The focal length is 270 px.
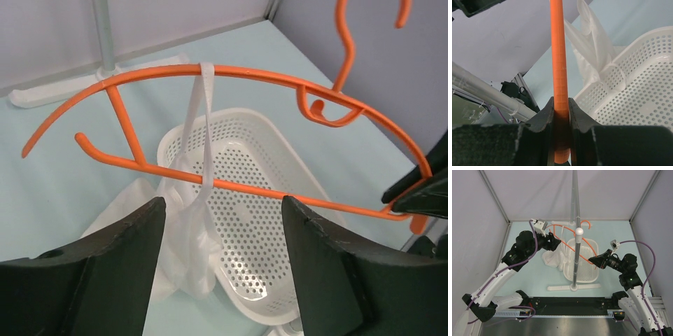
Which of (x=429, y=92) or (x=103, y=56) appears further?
(x=429, y=92)

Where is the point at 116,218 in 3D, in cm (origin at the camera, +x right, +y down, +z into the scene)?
(-19.0, 8.2, 46.8)

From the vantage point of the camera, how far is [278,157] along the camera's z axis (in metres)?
0.546

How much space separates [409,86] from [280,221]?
485 mm

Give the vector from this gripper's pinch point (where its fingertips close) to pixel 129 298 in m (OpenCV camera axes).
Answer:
(-0.032, 0.027, -0.056)

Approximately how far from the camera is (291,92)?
0.717 metres

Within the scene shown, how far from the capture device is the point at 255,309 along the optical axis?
41.6 centimetres

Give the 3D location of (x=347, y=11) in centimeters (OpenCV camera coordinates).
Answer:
(31.4, -41.3, 70.4)

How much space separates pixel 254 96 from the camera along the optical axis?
0.679 m

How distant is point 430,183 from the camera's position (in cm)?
26.8

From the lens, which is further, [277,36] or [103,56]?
[277,36]

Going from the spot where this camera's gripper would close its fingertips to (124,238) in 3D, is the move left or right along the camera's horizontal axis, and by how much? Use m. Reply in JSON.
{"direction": "left", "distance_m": 0.032}

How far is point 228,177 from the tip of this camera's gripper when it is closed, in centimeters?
40.4

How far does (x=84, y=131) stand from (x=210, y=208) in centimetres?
28.9

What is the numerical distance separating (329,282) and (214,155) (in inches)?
19.40

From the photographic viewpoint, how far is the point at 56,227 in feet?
1.447

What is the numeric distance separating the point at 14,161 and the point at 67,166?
85mm

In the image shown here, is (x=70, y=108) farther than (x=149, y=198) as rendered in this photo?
Yes

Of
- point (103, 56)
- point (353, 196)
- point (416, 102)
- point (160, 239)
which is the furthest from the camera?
point (416, 102)

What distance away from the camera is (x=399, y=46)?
649mm

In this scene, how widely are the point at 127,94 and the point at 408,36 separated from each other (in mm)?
654

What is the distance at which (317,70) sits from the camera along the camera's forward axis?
2.582 ft

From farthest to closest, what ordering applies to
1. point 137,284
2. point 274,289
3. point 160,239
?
1. point 274,289
2. point 160,239
3. point 137,284

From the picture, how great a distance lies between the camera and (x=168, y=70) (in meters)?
0.172

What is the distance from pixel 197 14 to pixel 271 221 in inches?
22.03

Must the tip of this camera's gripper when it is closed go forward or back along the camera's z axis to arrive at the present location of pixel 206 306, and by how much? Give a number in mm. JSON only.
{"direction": "forward", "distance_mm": 291}

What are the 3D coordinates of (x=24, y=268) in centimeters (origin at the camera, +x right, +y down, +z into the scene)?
(-3.4, 1.7, 4.6)
